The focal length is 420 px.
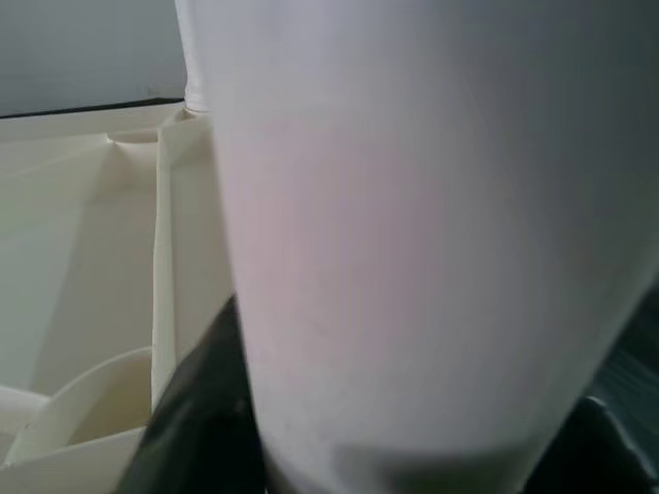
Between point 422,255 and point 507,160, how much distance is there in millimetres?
14

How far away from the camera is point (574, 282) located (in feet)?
0.16

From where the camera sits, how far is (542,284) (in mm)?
49

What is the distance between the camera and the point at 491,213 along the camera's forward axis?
0.05 metres

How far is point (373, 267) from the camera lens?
5.1 centimetres

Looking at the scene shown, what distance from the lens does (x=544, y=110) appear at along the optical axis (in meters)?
0.04

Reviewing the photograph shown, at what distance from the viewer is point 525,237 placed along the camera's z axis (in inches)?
1.85

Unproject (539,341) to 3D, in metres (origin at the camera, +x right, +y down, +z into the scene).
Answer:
(0.026, 0.012, 0.052)

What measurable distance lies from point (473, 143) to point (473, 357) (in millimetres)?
27

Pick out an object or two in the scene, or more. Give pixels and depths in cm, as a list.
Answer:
- leg (411, 236): 4.9 cm

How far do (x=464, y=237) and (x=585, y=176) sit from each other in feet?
0.05

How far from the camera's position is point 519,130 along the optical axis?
0.04 meters

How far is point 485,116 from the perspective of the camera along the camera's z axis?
0.04 meters

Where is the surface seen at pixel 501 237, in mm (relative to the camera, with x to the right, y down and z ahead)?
(19, -1, 47)
